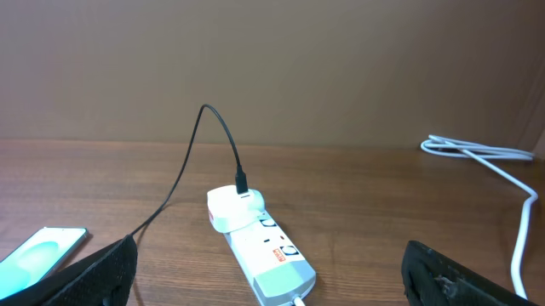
Q: The phone - up or down from the tool axis in the wrist image?
A: down
Q: Forward gap along the gripper's pointing direction between gripper tips and the phone (cm)? Round it.
A: about 16cm
Q: Determine the left-right offset of the phone from the fingertips. (Unit: cm) Round it.
A: left 28cm
